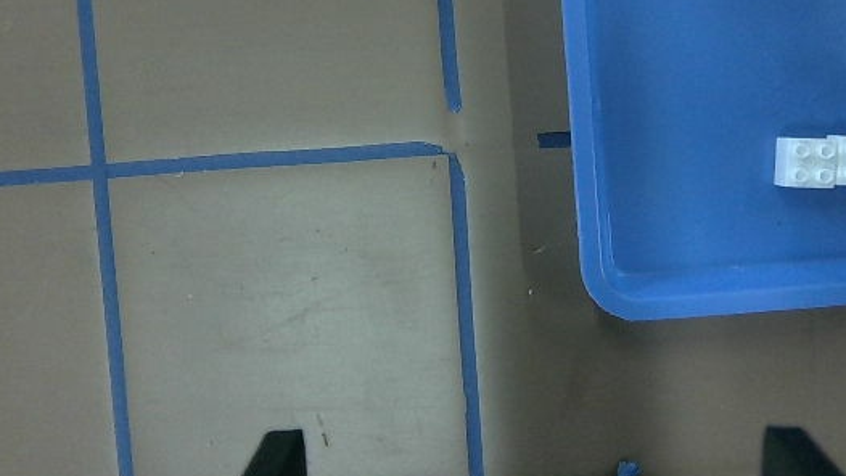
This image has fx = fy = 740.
For alignment with the blue tray seen at (739, 20), what lateral step should the arm take?
Answer: About 16.0 cm to the right.
The blue tray seen at (739, 20) — how far ahead of the fingertips along the approach axis?
Answer: Estimated 35.0 cm.
As viewed from the wrist camera, by how much is the blue tray seen at (739, 20) above or below the gripper's line?
Answer: About 12.0 cm up.
